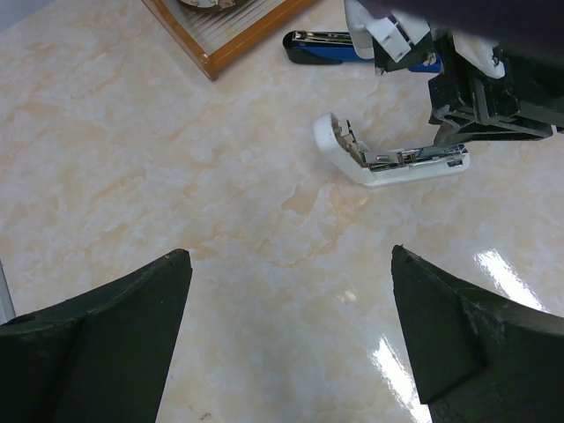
Okay, point (65, 199) versus point (448, 131): which one's closer to the camera?
[A] point (65, 199) [B] point (448, 131)
B
Okay, point (48, 53) versus point (46, 247): which one's closer to the camera?
[A] point (46, 247) [B] point (48, 53)
A
Okay, point (386, 40) versus point (202, 51): which one's closer to the camera?
[A] point (202, 51) [B] point (386, 40)
B
How far into the scene is point (152, 76), counting from the camera?
[A] 22.3 cm [B] 42.8 cm [C] 82.2 cm
B
Based on this photo, what's the distance between point (448, 131) and point (46, 247)?
[A] 14.8 cm [B] 42.2 cm [C] 29.7 cm [D] 20.9 cm
B
How much distance lies between point (386, 40) and point (48, 53), point to point?
[A] 103.4 cm [B] 205.3 cm [C] 52.1 cm
C
Tell me the distance between point (65, 199) and point (202, 51).
[A] 23.3 cm [B] 14.9 cm [C] 9.5 cm [D] 6.1 cm
A
